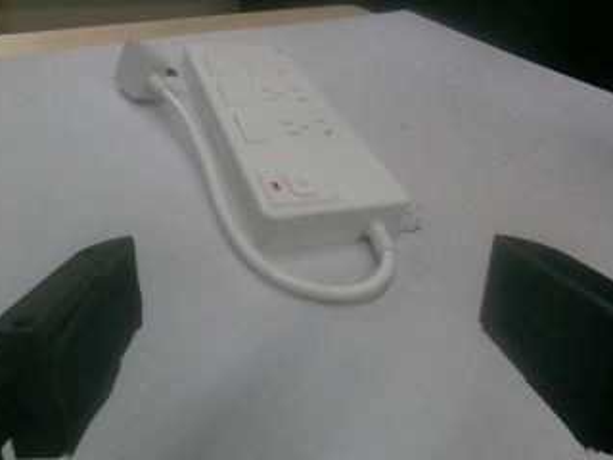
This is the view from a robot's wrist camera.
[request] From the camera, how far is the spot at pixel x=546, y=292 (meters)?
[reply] About 0.080m from the camera.
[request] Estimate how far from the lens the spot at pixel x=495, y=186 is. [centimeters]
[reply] Roughly 30.8cm from the viewpoint.
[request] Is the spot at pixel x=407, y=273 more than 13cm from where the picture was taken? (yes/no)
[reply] yes
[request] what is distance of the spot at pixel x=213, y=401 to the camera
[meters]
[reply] It's roughly 0.150m from the lens.
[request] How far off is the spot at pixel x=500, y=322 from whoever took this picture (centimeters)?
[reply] Somewhere near 9.1cm.
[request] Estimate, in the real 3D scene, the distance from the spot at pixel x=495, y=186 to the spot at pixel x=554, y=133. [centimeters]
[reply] About 14.6cm, straight-line.
